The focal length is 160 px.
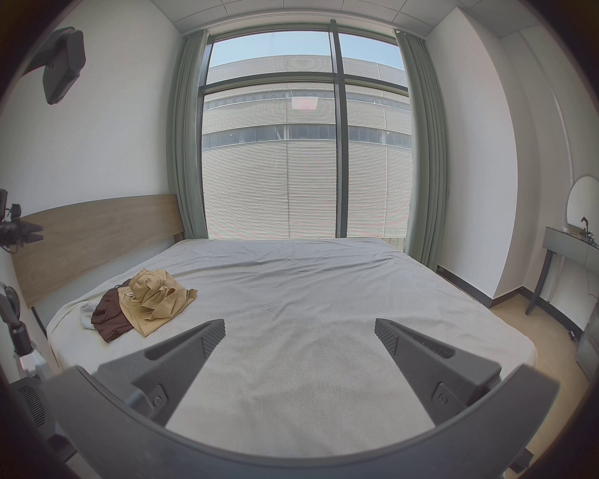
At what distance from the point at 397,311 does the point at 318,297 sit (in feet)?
0.98

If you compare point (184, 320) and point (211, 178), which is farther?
point (211, 178)

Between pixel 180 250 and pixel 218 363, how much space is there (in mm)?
1146

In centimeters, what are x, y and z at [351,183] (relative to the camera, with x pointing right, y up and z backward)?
(49.3, 52.6, -142.8)

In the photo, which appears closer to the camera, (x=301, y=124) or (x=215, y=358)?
(x=215, y=358)

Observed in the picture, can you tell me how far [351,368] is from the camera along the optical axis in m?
0.31

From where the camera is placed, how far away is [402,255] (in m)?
1.02

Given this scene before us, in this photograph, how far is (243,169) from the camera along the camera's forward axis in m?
1.47

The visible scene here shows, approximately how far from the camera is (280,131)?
1.39 metres

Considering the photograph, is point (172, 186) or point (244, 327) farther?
point (172, 186)

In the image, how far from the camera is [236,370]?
31.4 cm

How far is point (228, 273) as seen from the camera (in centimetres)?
80.3

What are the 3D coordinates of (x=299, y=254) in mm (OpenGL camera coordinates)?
(2, -101, -1071)

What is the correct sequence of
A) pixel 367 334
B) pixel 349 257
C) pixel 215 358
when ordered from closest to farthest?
pixel 215 358 → pixel 367 334 → pixel 349 257

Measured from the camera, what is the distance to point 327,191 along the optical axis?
154.1 centimetres

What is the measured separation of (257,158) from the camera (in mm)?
1447

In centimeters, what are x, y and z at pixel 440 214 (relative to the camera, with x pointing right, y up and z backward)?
(142.1, 25.1, -128.9)

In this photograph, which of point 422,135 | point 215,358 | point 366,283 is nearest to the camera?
point 215,358

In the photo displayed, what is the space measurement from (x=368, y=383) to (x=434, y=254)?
1.70 m

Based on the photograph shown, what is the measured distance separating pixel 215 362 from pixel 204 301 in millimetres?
306

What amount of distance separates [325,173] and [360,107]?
779mm

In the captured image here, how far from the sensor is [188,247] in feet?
4.06

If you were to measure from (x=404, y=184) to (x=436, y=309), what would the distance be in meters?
1.39
